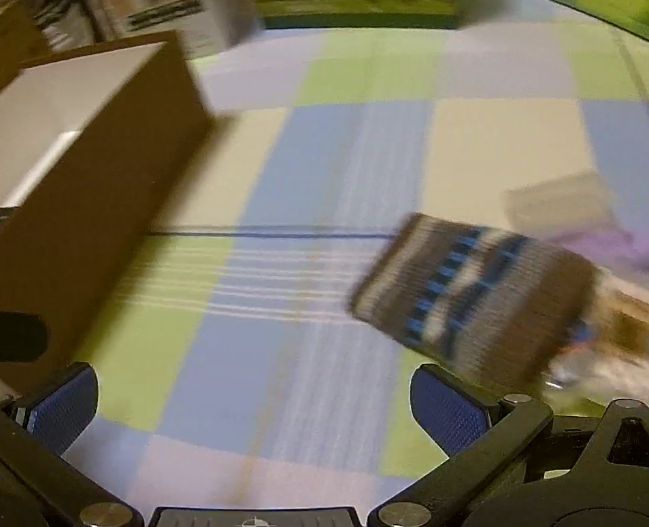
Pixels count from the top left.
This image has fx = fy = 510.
How far does the camera sit from point (x=138, y=359)? Use centimetres. Roughly is fine. Spell it out.
Thirty-four centimetres.
Compare point (x=543, y=160) with point (x=574, y=516): which one is closer to the camera?
Point (x=574, y=516).
How far away from the viewer does point (x=50, y=126) sit? Use centimetres. Roughly is fine. Spell it out.
Fifty-six centimetres.
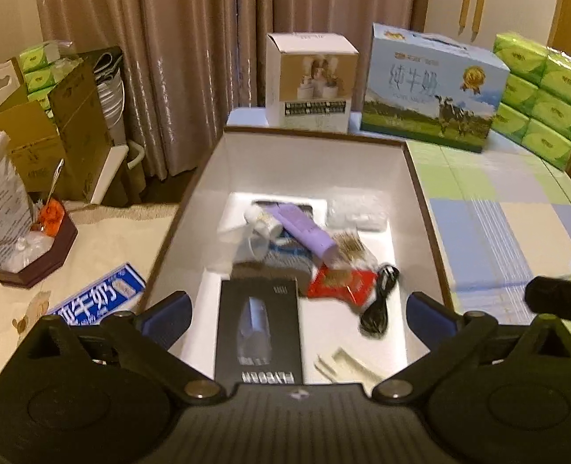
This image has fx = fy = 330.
How far does the camera sit from point (x=374, y=18)? Use centimetres. Roughly is fine. Spell it out.
One hundred nineteen centimetres.
Compare point (x=538, y=256) with point (x=334, y=0): which one is closer to the camera?
Point (x=538, y=256).
How far away from the viewer does point (x=154, y=436) sit? Use centimetres. Roughly is fine. Spell it out.
Five centimetres.
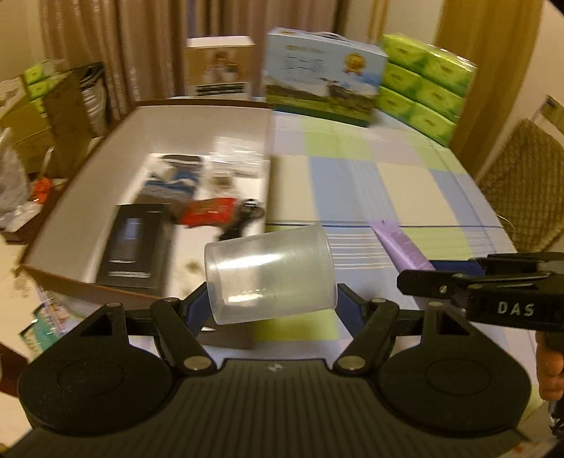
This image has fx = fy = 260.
How far does the camera sit from point (x=319, y=258)? Use centimetres. Roughly is fine. Spell it out.
Thirteen centimetres.
Compare point (x=245, y=185) with point (x=139, y=277): which one is closer to the camera?
Point (x=139, y=277).
How far away from the viewer does point (x=202, y=211) sit? Use centimetres. Roughly is fine. Spell it out.
Thirty-five centimetres.
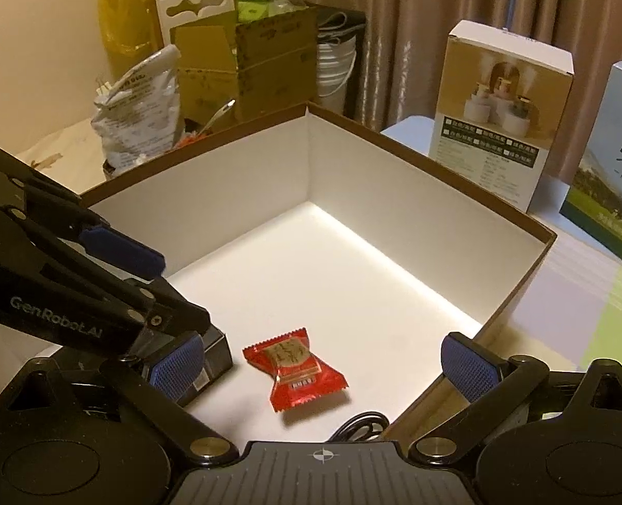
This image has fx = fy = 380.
How far does the camera sit from point (x=542, y=16)? Use centimetres. Roughly is fine. Spell it out.
Eighty-six centimetres.
Compare point (x=287, y=424) with point (x=329, y=319): which one is closer to the camera?
Point (x=287, y=424).
How far away from the viewer does point (x=459, y=261) sit? Use centimetres. Roughly is fine. Spell it out.
Twenty-eight centimetres.
